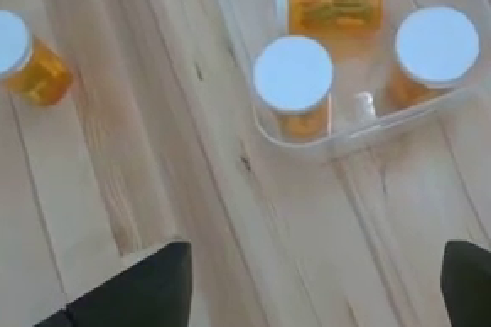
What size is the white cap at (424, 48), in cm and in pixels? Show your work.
Actual size ~ 4.4 cm
Opposite edges: (395, 48), (478, 48)
Size in pixels = 478 - 395 = 83 px
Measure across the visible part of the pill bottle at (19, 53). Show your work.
Actual size ~ 3.8 cm
Opposite edges: (4, 84), (31, 32)
Size in pixels = sqrt((31 - 4)**2 + (84 - 32)**2) = 59 px
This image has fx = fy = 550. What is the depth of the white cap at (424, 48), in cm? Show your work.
Distance from the camera = focal length * actual size / size in pixels = 550 * 4.4 / 83 = 29.2 cm
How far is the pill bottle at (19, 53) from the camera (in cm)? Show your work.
Distance from the camera = focal length * actual size / size in pixels = 550 * 3.8 / 59 = 35.4 cm
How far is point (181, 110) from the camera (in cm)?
38.7
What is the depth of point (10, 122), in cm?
40.2
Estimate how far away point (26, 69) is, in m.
0.352
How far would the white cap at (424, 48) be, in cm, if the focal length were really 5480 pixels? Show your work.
Distance from the camera = focal length * actual size / size in pixels = 5480 * 4.4 / 83 = 290.5 cm
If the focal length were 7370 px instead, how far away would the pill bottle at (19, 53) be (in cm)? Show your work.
Distance from the camera = focal length * actual size / size in pixels = 7370 * 3.8 / 59 = 474.7 cm
